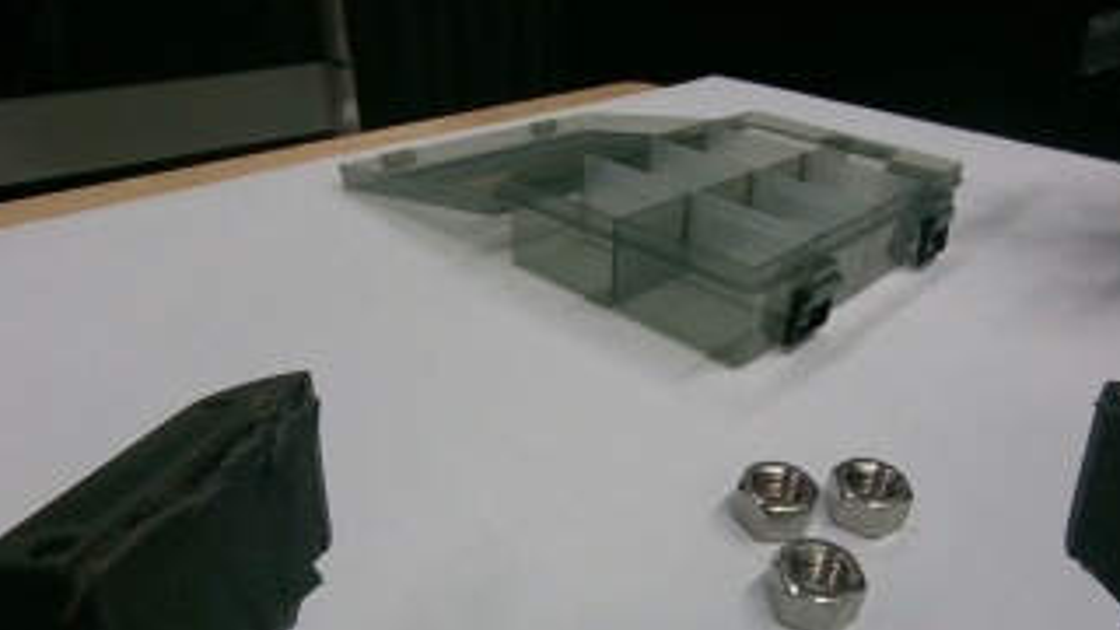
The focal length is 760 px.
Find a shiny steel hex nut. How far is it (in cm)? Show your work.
Pixel: (771, 502)
Edges: (733, 502), (813, 502)
Span in pixels = 813 − 733 = 80 px
Physical span ≈ 2.2 cm
Distance from the camera = focal length × physical span / span in pixels = 760 × 2.2 / 80 = 20.9 cm
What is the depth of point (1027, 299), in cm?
35.1
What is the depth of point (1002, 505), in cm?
22.8
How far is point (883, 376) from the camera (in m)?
0.29
